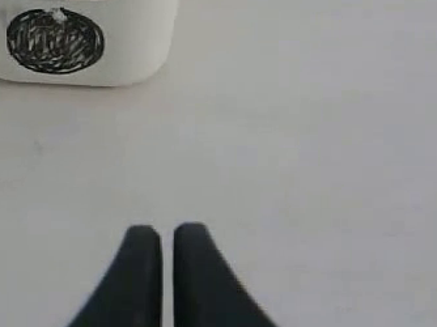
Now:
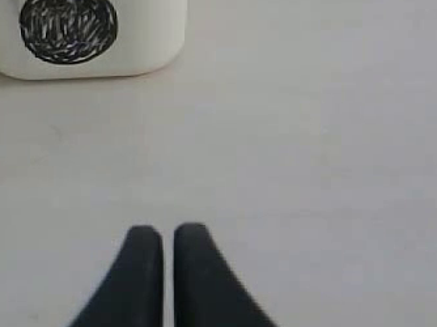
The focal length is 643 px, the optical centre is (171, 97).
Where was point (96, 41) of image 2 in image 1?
[81, 57]
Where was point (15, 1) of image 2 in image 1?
[3, 17]
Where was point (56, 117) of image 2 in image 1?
[37, 129]
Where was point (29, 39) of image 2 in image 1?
[15, 50]
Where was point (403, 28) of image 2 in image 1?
[383, 54]
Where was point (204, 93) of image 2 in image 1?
[182, 115]
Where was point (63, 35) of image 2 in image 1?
[49, 50]
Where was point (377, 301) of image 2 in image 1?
out of view
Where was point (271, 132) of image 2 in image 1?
[241, 169]
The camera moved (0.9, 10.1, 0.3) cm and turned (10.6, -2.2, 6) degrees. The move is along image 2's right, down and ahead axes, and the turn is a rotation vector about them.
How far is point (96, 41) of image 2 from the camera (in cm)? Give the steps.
Same point in image 1: (81, 57)
Lens distortion: small
Without the rotation = (81, 57) rotated by (-10.6, 2.2, -6) degrees = (108, 185)
Parallax in y = 185 - 41 = 144 px
Pixels from centre = 185 - 97 = 88 px
Depth = (focal length * move down - pixels from centre * move ahead) / parallax = (643 * 10.1 - 88 * 0.3) / 144 = (6494.3 - 26.4) / 144 = 6467.9 / 144 = 44.9 cm
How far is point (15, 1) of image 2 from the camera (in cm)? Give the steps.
Same point in image 1: (3, 17)
Lens distortion: small
Without the rotation = (3, 17) rotated by (-10.6, 2.2, -6) degrees = (29, 153)
Parallax in y = 153 - 1 = 152 px
Pixels from centre = 153 - 97 = 56 px
Depth = (focal length * move down - pixels from centre * move ahead) / parallax = (643 * 10.1 - 56 * 0.3) / 152 = (6494.3 - 16.8) / 152 = 6477.5 / 152 = 42.6 cm
